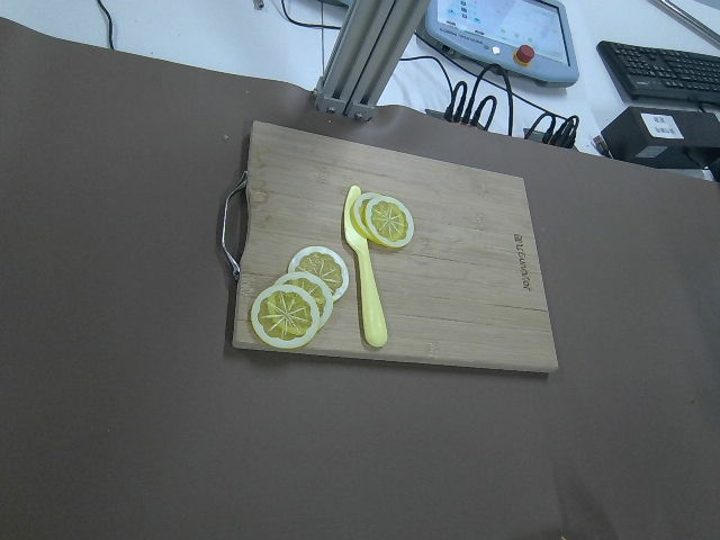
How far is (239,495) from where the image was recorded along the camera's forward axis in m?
0.404

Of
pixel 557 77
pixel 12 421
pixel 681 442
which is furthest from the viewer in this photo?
pixel 557 77

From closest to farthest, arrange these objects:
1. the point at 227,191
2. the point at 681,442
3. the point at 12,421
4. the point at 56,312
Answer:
1. the point at 12,421
2. the point at 56,312
3. the point at 227,191
4. the point at 681,442

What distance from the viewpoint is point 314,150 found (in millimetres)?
549

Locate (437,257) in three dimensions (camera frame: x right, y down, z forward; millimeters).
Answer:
(80, -17, 545)

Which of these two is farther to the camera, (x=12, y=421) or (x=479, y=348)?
(x=479, y=348)

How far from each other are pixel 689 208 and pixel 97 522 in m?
0.817

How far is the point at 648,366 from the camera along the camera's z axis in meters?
0.605

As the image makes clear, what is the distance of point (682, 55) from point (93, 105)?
1.173 meters

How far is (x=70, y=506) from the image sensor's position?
0.364 meters

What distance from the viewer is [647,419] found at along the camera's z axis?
0.572m

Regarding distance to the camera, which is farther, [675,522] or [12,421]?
[675,522]

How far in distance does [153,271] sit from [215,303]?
5.9 centimetres

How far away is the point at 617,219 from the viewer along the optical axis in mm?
693

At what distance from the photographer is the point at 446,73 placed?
85.1 cm

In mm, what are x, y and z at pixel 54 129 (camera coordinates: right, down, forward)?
(-280, -131, 477)

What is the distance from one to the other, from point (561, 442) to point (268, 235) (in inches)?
13.96

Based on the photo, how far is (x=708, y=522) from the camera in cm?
54.3

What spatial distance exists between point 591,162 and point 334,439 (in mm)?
529

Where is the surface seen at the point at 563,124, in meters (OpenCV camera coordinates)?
(0.313, -0.230, 0.808)

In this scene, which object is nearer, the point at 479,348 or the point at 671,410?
the point at 479,348

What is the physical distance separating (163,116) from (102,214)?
126mm

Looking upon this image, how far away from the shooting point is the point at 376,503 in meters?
0.437
